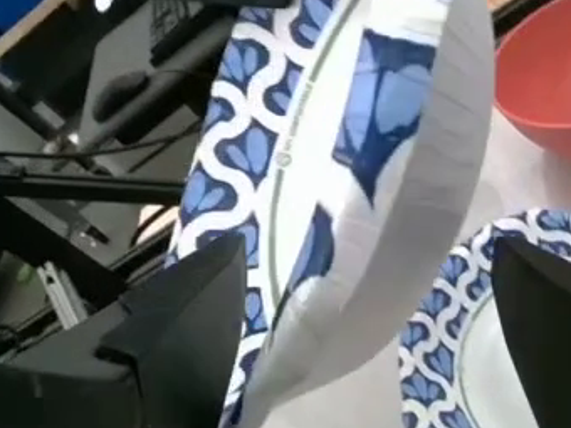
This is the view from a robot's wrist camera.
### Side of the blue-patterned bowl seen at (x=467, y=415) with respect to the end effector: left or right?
Confirmed: right.

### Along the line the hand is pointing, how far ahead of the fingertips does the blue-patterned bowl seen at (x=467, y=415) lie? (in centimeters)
Close to 14.2 cm.

